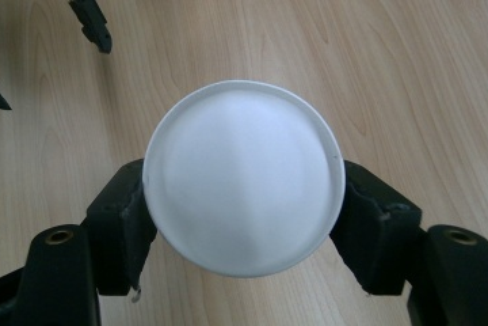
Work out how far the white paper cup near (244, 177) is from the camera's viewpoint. Depth: 82 millimeters.
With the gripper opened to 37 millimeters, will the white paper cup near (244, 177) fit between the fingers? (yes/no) No
